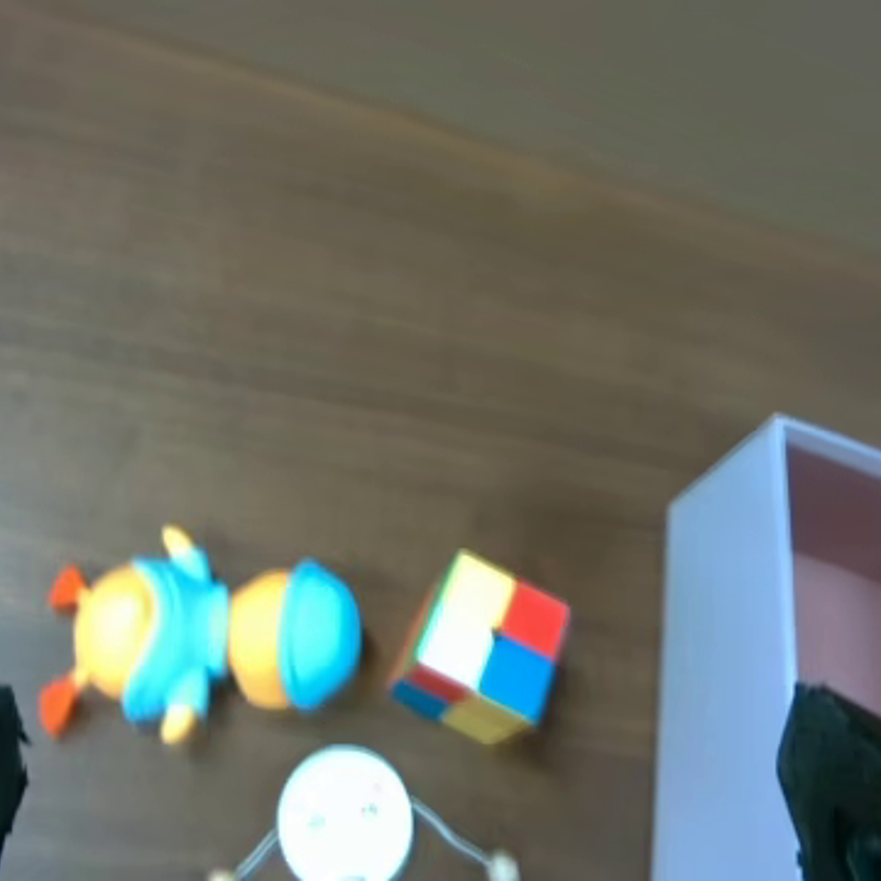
Input: Should the jaws be shifted right to match up with the toy at (167, 635)?
Output: No
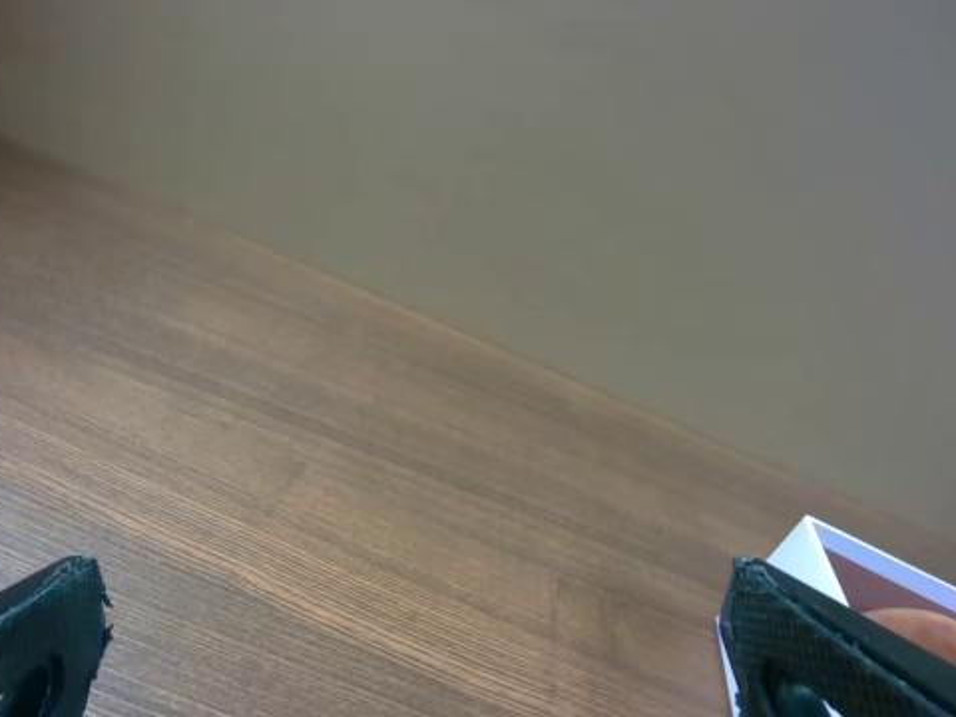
Input: Should the jaws be shifted right to match up with the brown plush?
Output: Yes
